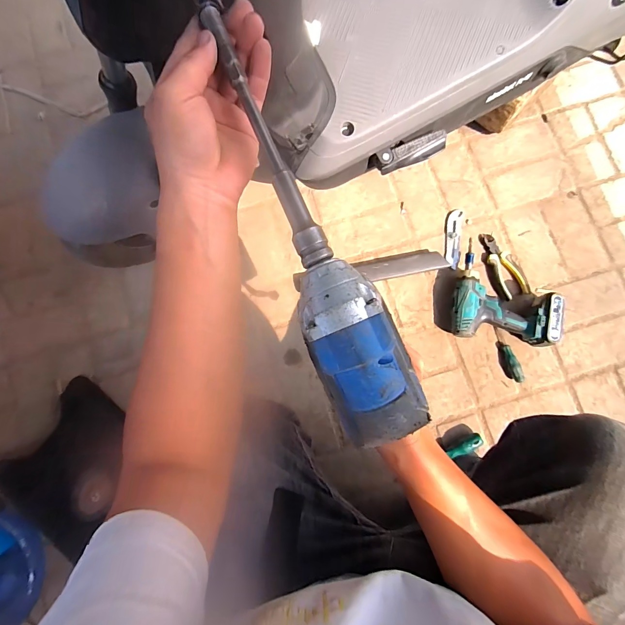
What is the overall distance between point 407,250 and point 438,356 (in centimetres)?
25.2

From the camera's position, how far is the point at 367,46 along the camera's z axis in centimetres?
50.8

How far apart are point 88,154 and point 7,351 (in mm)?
606

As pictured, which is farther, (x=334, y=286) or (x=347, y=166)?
(x=347, y=166)

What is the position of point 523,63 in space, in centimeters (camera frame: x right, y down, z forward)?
(33.1, -39.1, 53.3)

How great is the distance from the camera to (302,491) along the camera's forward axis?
0.389 meters

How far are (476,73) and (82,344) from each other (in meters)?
0.923

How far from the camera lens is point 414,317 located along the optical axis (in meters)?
0.767

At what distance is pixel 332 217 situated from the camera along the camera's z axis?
0.825m

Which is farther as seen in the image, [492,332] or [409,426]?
[492,332]

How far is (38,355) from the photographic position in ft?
2.580

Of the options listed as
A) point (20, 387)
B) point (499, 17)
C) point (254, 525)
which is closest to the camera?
point (254, 525)

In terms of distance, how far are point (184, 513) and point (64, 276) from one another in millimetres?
760

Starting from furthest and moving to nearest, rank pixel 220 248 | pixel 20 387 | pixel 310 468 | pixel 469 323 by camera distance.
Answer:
pixel 20 387 > pixel 469 323 > pixel 310 468 > pixel 220 248

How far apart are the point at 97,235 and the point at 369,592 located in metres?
0.552

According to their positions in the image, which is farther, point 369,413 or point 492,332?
point 492,332

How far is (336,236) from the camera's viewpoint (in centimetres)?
82.6

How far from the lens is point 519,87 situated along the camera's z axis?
0.609m

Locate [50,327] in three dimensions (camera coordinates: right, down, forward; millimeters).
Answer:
(-608, 34, 789)

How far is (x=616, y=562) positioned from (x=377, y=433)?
12.17 inches

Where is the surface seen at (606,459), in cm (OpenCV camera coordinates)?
(28.5, 14.2, 33.0)

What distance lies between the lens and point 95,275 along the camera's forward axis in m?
0.790

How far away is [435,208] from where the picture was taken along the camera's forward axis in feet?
2.632
